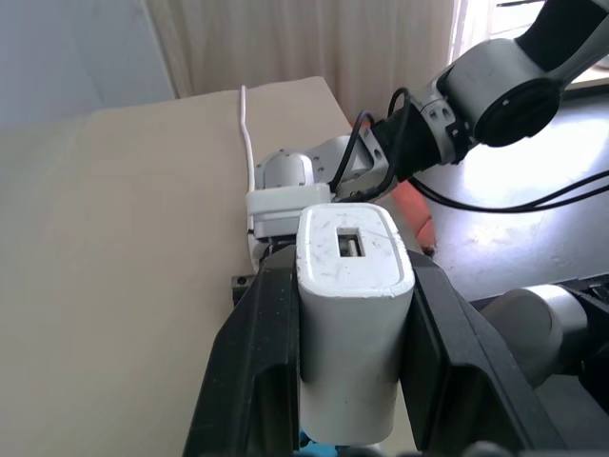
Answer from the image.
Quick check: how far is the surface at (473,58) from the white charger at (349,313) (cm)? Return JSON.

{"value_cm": 28.9}

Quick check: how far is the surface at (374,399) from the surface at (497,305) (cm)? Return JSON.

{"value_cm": 39.0}

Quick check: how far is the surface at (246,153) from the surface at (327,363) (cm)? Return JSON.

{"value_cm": 46.1}

